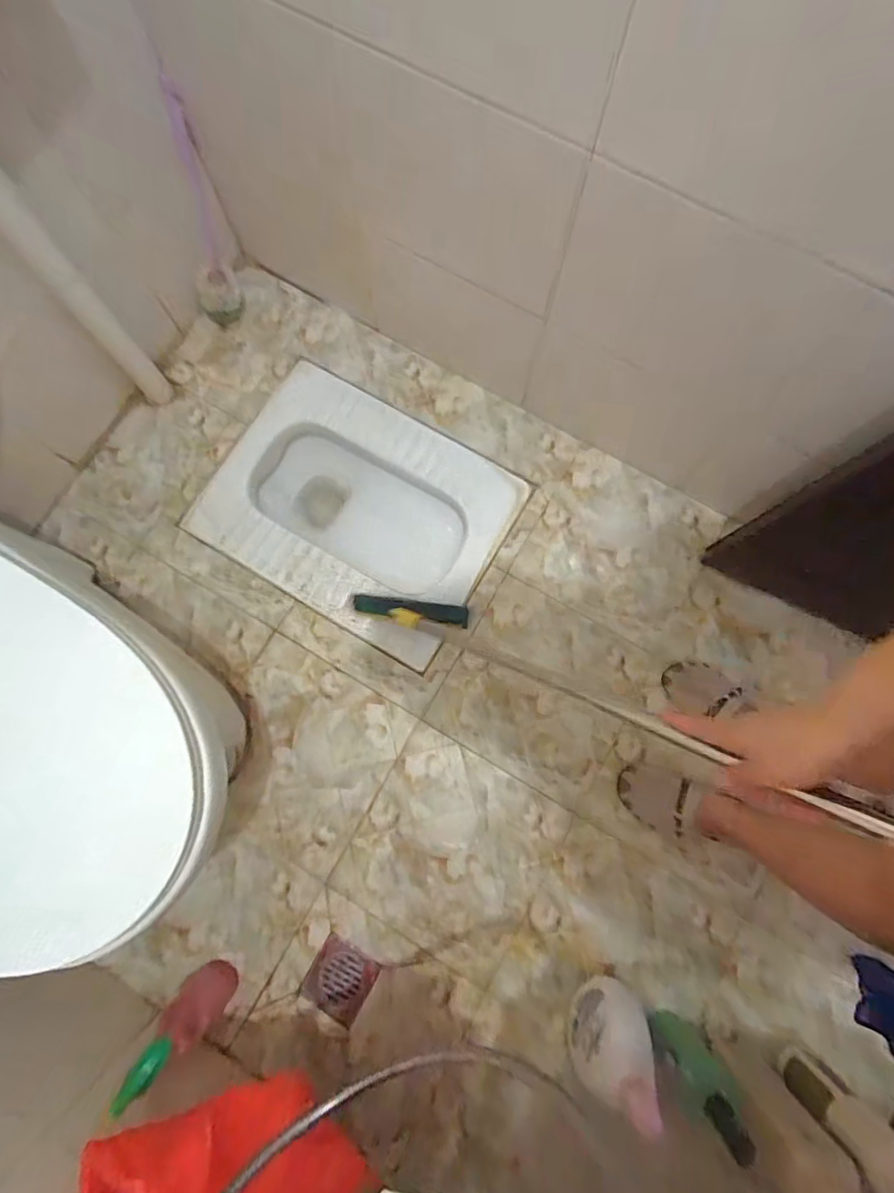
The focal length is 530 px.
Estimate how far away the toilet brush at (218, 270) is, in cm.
90.9
